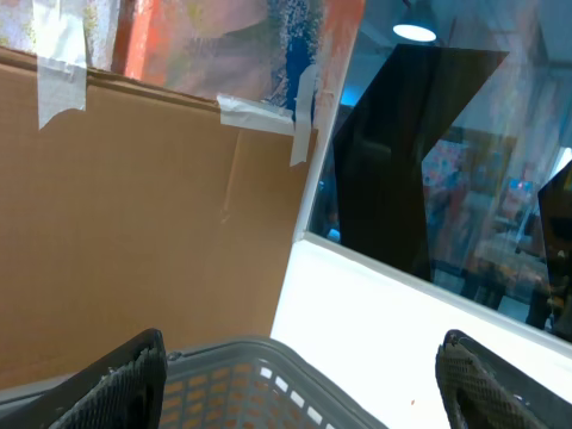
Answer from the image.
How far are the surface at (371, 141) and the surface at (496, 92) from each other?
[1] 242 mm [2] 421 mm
[1] 242 mm
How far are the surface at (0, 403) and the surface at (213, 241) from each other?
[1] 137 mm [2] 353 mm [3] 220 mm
[2] 353 mm
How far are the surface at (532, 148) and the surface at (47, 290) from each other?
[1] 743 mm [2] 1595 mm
[1] 743 mm
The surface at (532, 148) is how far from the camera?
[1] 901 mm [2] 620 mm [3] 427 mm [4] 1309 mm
[2] 620 mm
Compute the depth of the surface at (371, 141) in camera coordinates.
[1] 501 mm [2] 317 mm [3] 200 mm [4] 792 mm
[4] 792 mm
